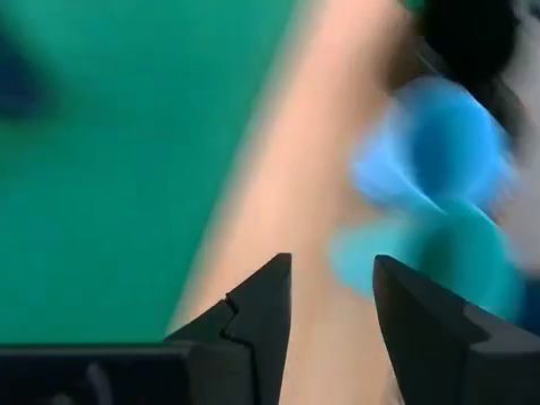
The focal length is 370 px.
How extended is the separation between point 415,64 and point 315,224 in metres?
0.184

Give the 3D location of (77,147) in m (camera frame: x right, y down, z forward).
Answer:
(-0.165, -0.047, 0.327)

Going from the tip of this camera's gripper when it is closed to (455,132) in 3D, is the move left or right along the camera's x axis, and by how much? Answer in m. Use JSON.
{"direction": "right", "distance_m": 0.124}

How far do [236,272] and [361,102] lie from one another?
19.2 centimetres

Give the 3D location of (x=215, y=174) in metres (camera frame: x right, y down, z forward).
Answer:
(-0.051, -0.026, 0.350)

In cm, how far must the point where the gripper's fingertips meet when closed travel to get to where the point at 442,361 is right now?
4.7

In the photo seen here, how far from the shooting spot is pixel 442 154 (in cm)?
27.7

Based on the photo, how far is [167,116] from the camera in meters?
0.345

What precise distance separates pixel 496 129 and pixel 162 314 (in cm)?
31.8

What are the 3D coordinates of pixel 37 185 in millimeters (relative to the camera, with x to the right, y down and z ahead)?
(-192, -14, 318)

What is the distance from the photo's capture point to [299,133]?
12.69 inches

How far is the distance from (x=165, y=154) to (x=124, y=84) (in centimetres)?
7.2

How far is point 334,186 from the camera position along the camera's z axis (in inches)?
12.80

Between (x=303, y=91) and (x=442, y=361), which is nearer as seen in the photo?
(x=442, y=361)

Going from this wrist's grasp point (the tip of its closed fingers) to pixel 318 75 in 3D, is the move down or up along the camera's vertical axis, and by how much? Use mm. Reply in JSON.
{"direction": "up", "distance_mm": 136}

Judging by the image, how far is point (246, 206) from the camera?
0.308 m

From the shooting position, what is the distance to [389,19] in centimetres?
35.2

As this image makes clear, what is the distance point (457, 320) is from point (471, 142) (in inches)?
9.56

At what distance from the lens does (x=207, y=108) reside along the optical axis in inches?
13.95

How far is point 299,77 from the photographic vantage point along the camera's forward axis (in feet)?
1.071

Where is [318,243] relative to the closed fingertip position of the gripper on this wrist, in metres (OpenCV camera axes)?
(0.024, 0.016, 0.210)

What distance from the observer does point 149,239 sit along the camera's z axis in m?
0.333

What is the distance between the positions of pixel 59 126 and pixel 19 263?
0.118m

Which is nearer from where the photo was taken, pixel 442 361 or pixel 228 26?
pixel 442 361

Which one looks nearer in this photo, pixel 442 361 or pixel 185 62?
pixel 442 361
